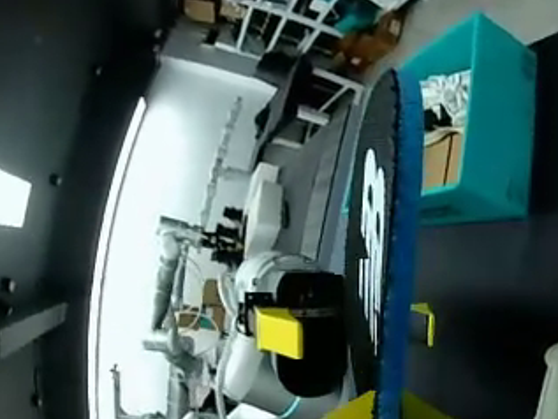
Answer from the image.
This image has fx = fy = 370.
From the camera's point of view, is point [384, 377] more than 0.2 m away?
no
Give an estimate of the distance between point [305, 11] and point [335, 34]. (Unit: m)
0.45 m
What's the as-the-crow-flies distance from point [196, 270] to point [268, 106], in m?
2.25 m
